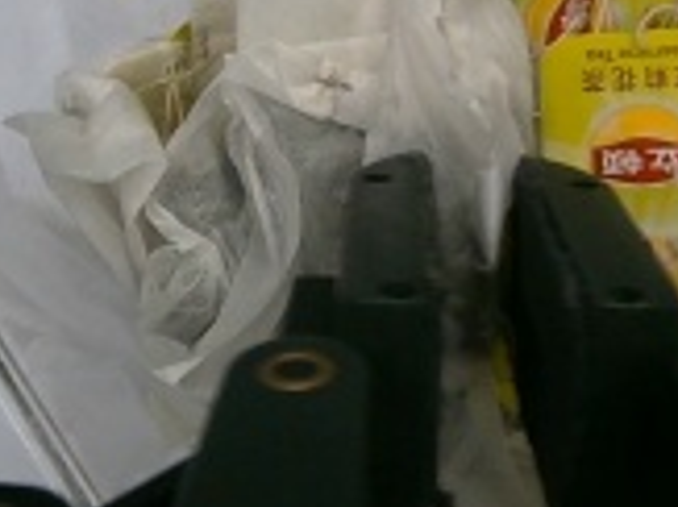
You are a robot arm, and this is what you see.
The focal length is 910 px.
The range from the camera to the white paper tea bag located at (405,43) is 11 cm.
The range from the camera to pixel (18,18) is 20 cm.
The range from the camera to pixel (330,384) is 7 cm.
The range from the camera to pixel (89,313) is 18 cm.
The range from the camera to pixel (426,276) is 8 cm.
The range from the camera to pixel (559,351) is 8 cm.
